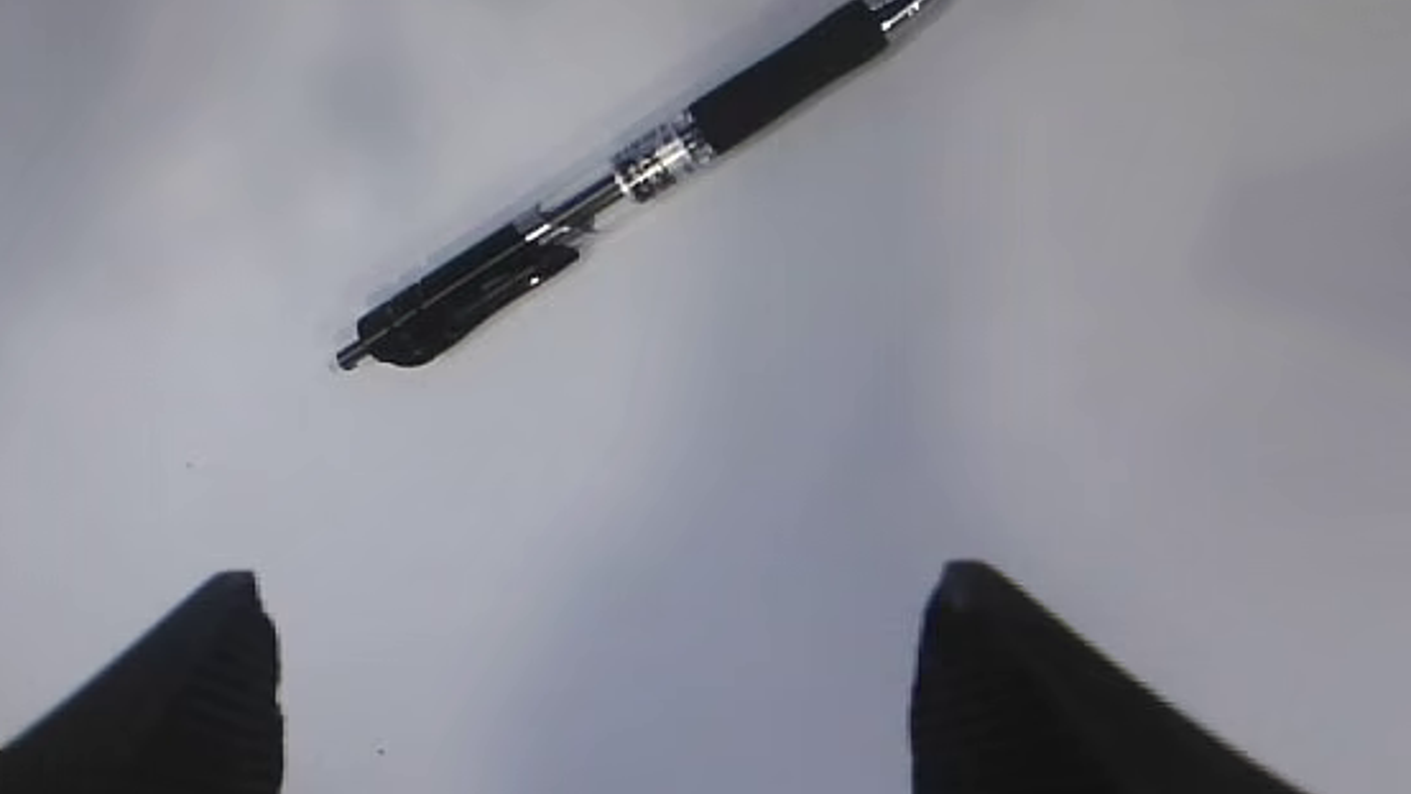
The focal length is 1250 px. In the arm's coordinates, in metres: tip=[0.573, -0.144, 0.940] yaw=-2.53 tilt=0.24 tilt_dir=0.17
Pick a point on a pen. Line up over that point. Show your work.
Pen: pixel (409, 330)
Spot straight below the gripper: (727, 242)
Gap right in the picture ≈ -0.065 m
Gap up in the picture ≈ -0.019 m
Picture right, in the arm's axes = (cos(yaw), sin(yaw)) = (cos(-2.53), sin(-2.53)) = (-0.819, -0.574)
Picture up, in the arm's axes = (-sin(yaw), cos(yaw)) = (0.574, -0.819)
Move = gap right * picture right + gap up * picture up = -0.065 * (-0.819, -0.574) + (-0.019) * (0.574, -0.819) = (0.042, 0.053) m
New position = tip + move = (0.573, -0.144) + (0.042, 0.053) = (0.615, -0.091) m
Distance to move = sqrt(0.042^2 + 0.053^2) = 0.068 m
Already lined up (within 0.02 m)? 0.068 >= 0.02, so no
